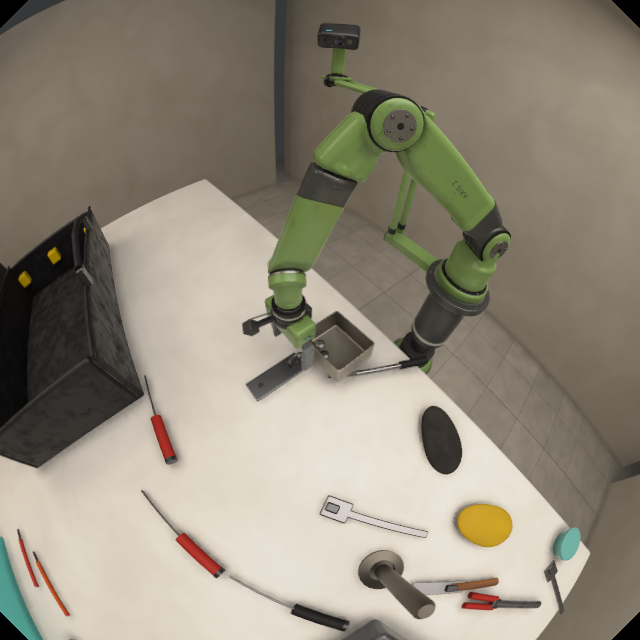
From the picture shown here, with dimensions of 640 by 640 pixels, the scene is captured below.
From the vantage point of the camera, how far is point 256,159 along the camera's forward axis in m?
2.292

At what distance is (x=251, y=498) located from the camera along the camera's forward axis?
452 millimetres

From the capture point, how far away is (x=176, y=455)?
1.594 feet

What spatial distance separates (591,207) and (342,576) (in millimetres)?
1855

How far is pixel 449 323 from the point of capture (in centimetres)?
58.2

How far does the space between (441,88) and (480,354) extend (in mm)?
1780

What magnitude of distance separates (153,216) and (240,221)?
0.511 m

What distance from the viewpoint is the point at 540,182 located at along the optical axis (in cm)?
95.0

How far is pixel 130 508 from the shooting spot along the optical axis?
0.385m

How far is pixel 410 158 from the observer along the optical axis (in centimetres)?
26.0

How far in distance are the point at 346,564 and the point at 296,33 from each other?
3.394 m

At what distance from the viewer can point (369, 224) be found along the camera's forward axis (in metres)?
2.285

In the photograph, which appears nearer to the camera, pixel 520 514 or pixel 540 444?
pixel 520 514

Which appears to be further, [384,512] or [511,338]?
[511,338]

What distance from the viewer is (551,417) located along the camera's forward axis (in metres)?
1.234

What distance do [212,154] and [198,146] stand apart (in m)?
0.173

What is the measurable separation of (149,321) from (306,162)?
2498mm

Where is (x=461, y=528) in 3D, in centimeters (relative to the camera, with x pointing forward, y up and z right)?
(39.1, -46.7, 31.7)

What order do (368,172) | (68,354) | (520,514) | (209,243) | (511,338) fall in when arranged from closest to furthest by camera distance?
(368,172)
(520,514)
(68,354)
(209,243)
(511,338)

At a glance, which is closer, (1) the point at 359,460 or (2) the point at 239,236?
(1) the point at 359,460

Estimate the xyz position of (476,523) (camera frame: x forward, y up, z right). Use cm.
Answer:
(38.7, -46.1, 35.4)

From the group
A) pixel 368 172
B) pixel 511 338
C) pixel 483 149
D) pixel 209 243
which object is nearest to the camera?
pixel 368 172

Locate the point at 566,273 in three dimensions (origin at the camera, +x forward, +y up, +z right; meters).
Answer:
(1.065, 0.283, 1.499)
